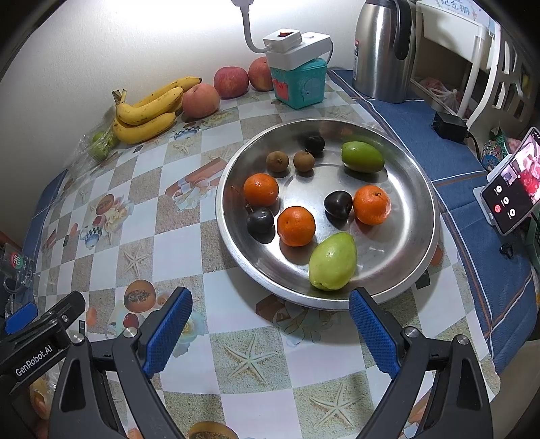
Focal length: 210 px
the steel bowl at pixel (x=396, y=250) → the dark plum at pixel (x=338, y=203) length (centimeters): 8
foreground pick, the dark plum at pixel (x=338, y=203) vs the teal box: dark plum
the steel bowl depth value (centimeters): 18
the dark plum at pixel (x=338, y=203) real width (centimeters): 3
